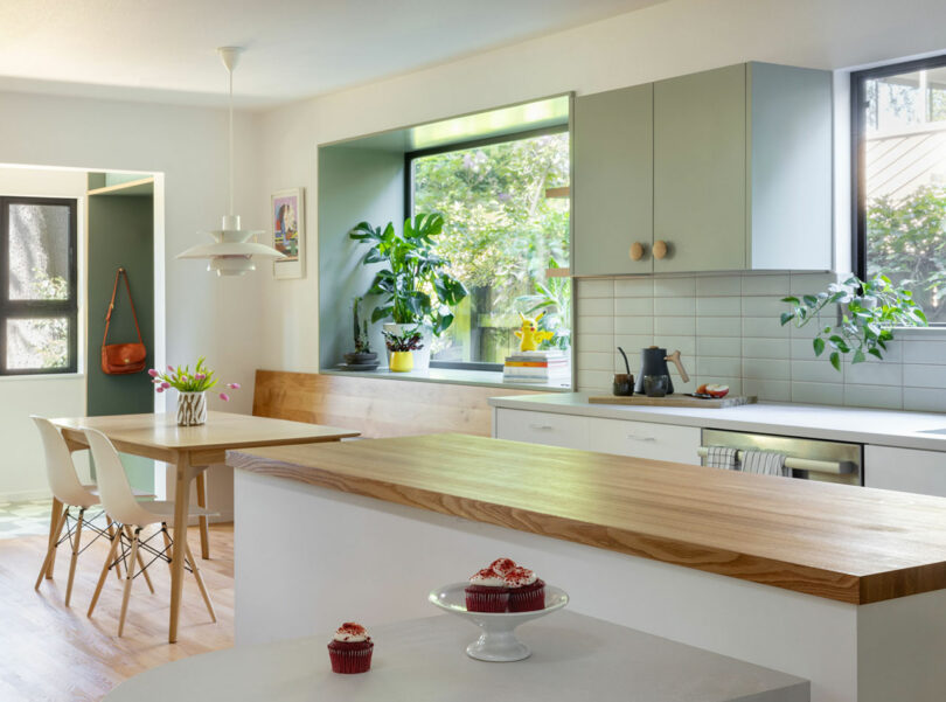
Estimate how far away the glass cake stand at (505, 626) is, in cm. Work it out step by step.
Opposite edges: (428, 598), (568, 603)
Physical size ≈ 18.1 cm
Size in pixels = √((568 - 428)² + (603 - 598)²) = 140 px
Focal length ≈ 1060 px
Depth = focal length × physical size / size in pixels = 1060 × 18.1 / 140 = 137.0 cm
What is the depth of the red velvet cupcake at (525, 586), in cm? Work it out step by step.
Opposite edges: (522, 566), (522, 612)
Physical size ≈ 5.9 cm
Size in pixels = 612 - 566 = 46 px
Depth = focal length × physical size / size in pixels = 1060 × 5.9 / 46 = 136.0 cm
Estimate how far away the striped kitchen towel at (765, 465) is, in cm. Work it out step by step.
Opposite edges: (740, 465), (790, 470)
Physical size ≈ 15.8 cm
Size in pixels = √((790 - 740)² + (470 - 465)²) = 50 px
Depth = focal length × physical size / size in pixels = 1060 × 15.8 / 50 = 335.0 cm
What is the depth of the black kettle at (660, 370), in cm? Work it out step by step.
Opposite edges: (636, 379), (689, 379)
Physical size ≈ 21.2 cm
Size in pixels = 689 - 636 = 53 px
Depth = focal length × physical size / size in pixels = 1060 × 21.2 / 53 = 424.0 cm
